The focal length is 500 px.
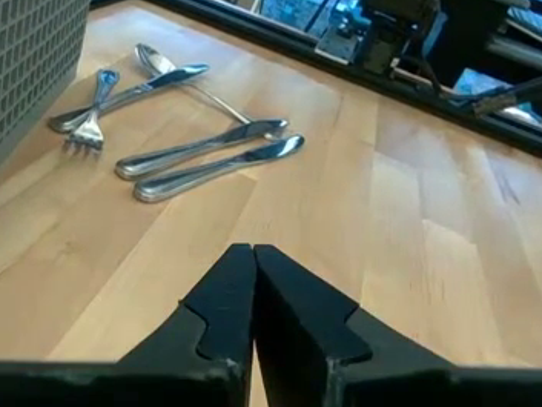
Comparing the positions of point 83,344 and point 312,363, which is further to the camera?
point 83,344

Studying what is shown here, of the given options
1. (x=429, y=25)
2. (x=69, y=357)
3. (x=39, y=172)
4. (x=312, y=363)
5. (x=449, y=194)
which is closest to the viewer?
(x=312, y=363)

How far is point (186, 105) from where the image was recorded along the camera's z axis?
0.472 meters

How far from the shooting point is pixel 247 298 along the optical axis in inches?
3.15

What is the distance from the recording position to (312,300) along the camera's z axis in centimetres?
7.9

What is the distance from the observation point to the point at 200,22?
2.321 feet

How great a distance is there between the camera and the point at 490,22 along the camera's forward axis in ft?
3.295

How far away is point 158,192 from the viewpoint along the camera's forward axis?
0.338 metres

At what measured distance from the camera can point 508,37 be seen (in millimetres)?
1070

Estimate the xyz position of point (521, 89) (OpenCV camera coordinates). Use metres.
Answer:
(0.317, -0.148, 0.690)

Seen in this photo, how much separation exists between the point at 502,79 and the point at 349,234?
808 mm

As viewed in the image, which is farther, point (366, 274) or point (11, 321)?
point (366, 274)

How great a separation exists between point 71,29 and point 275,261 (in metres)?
0.374

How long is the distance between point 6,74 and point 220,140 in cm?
19.7

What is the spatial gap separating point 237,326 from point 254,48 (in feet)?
2.167

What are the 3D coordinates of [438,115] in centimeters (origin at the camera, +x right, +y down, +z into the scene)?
(22.3, -12.0, 71.4)

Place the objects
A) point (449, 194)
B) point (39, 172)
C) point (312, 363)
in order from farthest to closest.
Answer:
point (449, 194) > point (39, 172) > point (312, 363)

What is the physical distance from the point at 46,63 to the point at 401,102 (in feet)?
1.634

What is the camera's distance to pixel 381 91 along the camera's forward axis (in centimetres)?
71.2

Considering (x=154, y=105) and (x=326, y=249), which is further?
(x=154, y=105)

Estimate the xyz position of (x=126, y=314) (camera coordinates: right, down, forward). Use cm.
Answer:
(-7.5, 5.7, 25.1)

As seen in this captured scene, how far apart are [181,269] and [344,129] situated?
0.322m

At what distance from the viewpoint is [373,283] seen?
0.353m
